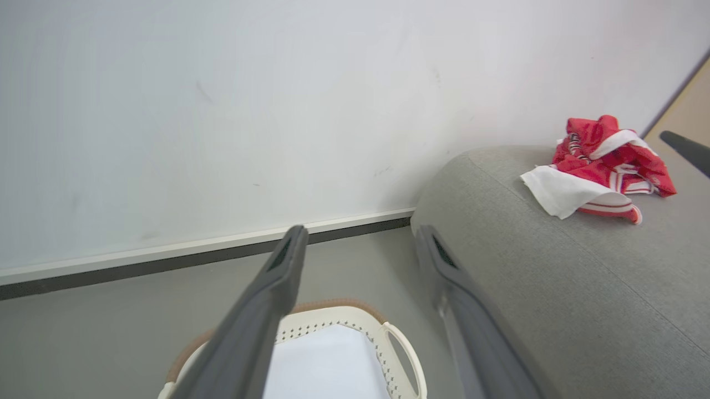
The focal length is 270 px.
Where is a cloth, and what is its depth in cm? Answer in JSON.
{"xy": [607, 167], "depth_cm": 43.2}
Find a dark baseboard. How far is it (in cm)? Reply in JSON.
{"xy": [141, 267], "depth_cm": 53.3}
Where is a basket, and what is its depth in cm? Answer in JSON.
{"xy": [314, 316], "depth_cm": 42.7}
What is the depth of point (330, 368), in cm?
42.1
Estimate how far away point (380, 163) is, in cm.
64.0
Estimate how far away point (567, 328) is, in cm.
37.2
